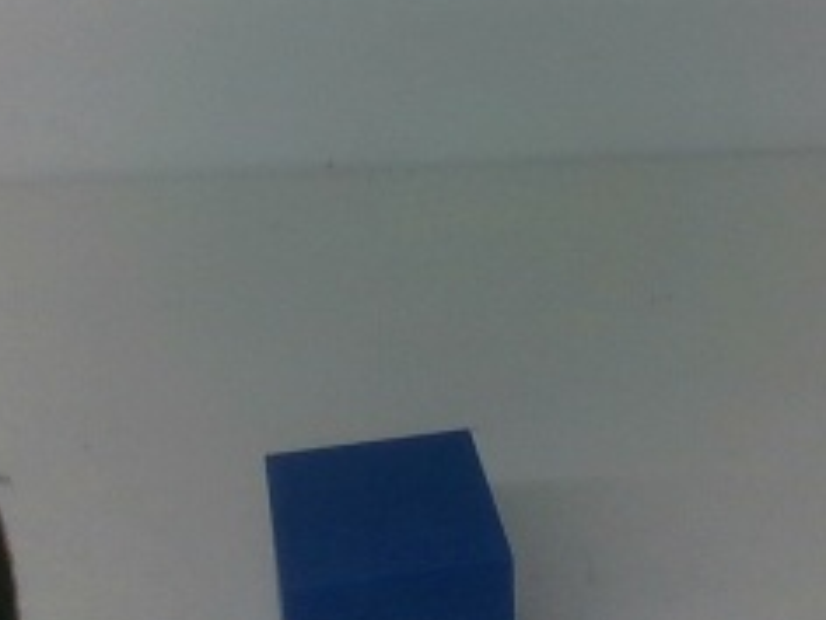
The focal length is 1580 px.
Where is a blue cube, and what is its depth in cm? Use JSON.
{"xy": [397, 607], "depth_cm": 33.0}
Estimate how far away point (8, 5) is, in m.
0.602
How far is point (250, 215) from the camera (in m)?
0.601
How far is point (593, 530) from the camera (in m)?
0.424
